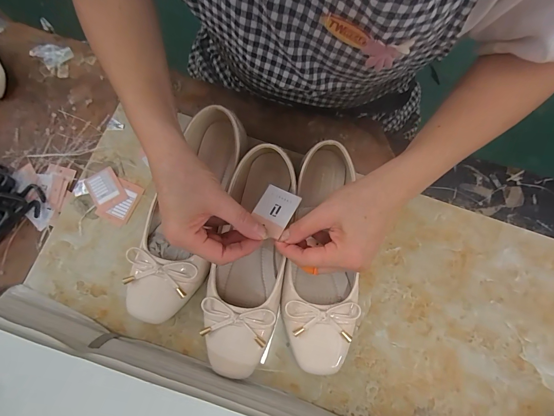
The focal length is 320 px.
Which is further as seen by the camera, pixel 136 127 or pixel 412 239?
pixel 412 239

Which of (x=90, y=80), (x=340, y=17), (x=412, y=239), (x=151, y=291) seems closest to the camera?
(x=340, y=17)

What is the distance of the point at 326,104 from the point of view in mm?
404

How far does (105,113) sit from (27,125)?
0.10 meters

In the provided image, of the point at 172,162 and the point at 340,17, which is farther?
the point at 172,162

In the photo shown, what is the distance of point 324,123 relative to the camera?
0.43 metres

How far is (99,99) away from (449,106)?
43.3cm

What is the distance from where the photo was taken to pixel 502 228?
15.56 inches

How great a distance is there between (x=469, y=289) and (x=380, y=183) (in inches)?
7.92

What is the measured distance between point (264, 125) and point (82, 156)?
0.777ft

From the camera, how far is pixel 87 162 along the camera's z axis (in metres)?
0.40

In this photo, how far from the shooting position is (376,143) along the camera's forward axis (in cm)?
43.0

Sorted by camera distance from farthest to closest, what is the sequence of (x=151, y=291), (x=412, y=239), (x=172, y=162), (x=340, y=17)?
(x=412, y=239) > (x=151, y=291) > (x=172, y=162) > (x=340, y=17)

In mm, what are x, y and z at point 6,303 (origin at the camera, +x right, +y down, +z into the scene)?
(-285, 101, 333)

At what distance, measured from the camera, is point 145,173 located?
0.40m

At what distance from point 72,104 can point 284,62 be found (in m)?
0.31

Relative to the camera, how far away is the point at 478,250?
0.39 m

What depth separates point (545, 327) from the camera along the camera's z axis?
364 mm

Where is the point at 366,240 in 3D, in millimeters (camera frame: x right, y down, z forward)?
(77, 28, 272)

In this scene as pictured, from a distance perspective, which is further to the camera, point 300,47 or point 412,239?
point 412,239

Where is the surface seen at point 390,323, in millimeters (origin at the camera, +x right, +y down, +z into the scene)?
(130, 132, 361)

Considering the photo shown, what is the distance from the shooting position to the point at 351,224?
27.3 centimetres

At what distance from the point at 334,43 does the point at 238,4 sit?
0.275 feet
